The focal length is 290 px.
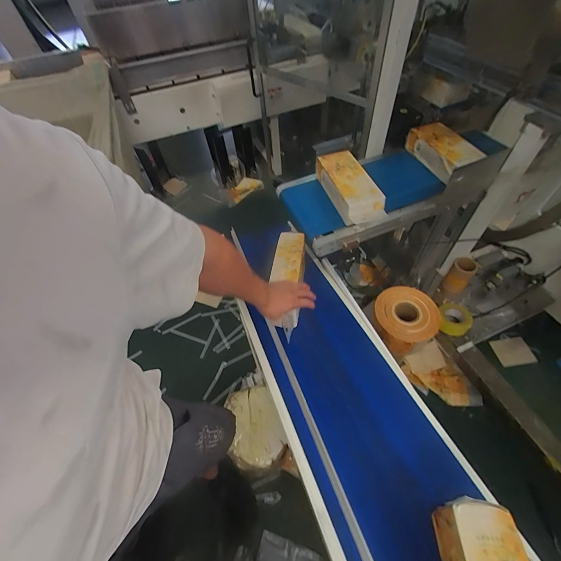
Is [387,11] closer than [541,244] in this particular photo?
Yes

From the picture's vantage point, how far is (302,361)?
2.789 ft

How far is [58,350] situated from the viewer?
199 mm

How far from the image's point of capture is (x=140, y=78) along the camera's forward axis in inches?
63.12

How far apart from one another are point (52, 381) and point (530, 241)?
1.74 m

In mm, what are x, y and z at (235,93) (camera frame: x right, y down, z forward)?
(-258, -1076, 1639)

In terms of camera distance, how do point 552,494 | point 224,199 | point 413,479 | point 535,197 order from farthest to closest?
point 224,199
point 535,197
point 552,494
point 413,479

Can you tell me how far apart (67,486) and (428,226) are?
1335mm

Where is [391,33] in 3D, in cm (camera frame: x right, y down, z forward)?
(39.7, -88.3, 101.8)

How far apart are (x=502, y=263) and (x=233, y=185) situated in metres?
1.86

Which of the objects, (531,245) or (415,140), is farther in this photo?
(531,245)

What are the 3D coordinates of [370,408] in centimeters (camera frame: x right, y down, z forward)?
(23.4, 33.3, 74.2)

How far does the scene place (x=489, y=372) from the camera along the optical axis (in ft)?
3.83

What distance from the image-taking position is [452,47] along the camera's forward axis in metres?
1.08

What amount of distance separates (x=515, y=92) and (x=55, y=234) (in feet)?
4.09

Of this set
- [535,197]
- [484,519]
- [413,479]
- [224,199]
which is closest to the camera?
[484,519]

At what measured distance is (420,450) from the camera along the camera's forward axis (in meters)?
0.65

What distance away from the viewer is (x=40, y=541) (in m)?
0.20

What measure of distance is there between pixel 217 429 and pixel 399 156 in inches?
50.63

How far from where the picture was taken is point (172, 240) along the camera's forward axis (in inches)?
12.98

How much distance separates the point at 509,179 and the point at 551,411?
97.2 centimetres

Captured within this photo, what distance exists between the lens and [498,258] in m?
1.39

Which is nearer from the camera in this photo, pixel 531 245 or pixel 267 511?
pixel 267 511
